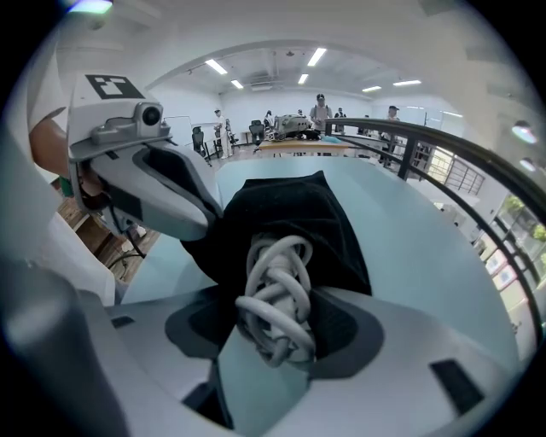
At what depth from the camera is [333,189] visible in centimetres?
34.7

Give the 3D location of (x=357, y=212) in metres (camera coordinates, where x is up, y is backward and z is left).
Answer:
(0.019, -0.263, -0.189)

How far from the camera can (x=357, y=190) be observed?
337 millimetres

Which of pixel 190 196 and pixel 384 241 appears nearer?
pixel 190 196

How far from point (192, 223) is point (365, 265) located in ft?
0.700

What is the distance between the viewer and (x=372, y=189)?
34.1 centimetres

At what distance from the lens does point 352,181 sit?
1.267ft

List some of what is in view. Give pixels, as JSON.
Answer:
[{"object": "cloth bag", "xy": [293, 210]}]

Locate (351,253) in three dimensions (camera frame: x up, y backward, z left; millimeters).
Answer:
(-49, -168, -111)

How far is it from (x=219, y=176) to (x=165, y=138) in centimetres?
42.3

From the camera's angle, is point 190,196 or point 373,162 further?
point 373,162

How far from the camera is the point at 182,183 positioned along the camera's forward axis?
0.085 meters

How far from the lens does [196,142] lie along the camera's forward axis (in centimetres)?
267.6

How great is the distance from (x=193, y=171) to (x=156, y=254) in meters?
0.230

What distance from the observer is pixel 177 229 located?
0.229 ft

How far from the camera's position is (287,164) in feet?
1.786

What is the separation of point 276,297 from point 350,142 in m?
1.555

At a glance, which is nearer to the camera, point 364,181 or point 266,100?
point 364,181
